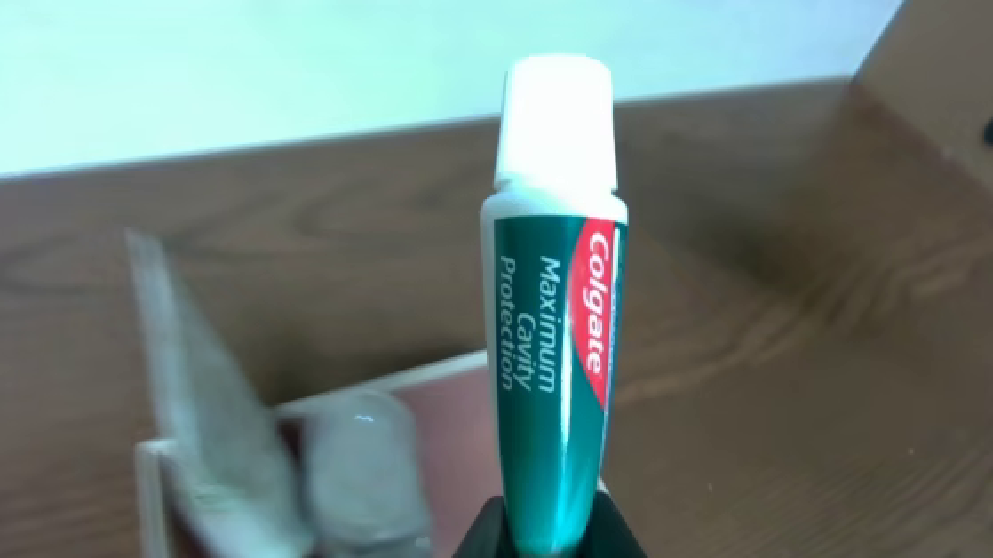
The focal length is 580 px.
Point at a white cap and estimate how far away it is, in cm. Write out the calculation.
Position in the image: (555, 143)
Endpoints: (501, 120), (611, 123)
Span in the image = sqrt((611 - 501)**2 + (123 - 120)**2) = 110 px
True span ~ 1.6 cm
Distance = focal length * true span / span in the image = 580 * 1.6 / 110 = 8.4 cm
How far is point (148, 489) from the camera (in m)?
0.246
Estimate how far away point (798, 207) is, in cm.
60.1
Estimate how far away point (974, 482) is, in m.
0.436
